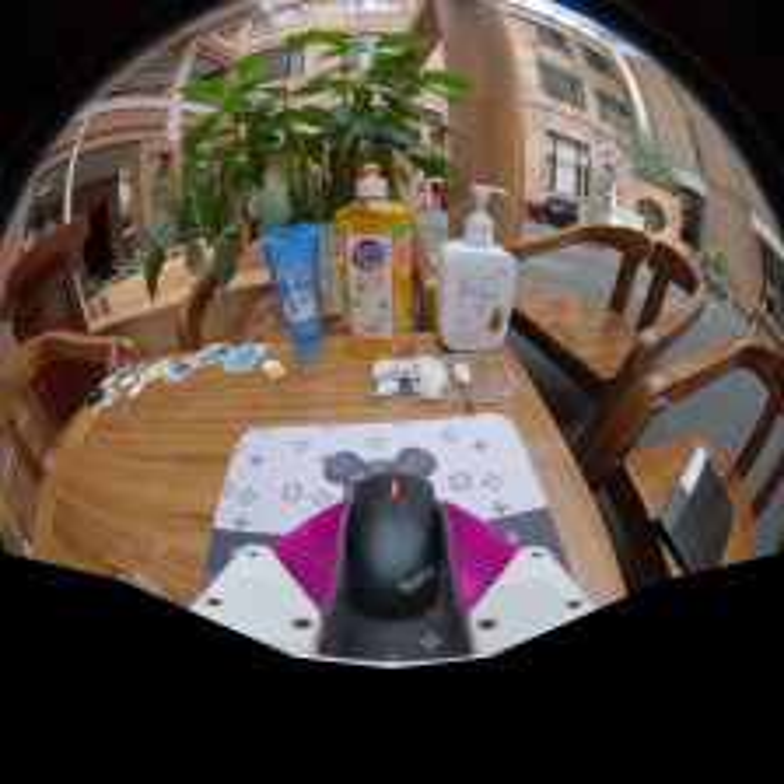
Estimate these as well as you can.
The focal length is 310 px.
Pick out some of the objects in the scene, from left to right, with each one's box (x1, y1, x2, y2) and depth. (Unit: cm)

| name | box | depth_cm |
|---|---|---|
| small sticker | [140, 357, 172, 382] | 37.1 |
| small sticker | [164, 357, 196, 382] | 37.3 |
| wooden chair | [175, 234, 438, 350] | 99.1 |
| small sticker | [196, 343, 231, 368] | 38.9 |
| white patterned mouse pad | [203, 413, 567, 588] | 23.2 |
| small sticker | [224, 343, 266, 371] | 37.7 |
| blue squeeze tube | [259, 224, 322, 360] | 29.2 |
| orange dish soap bottle | [332, 164, 413, 357] | 27.3 |
| white pump bottle | [438, 186, 518, 350] | 30.3 |
| wooden chair | [508, 228, 707, 462] | 71.3 |

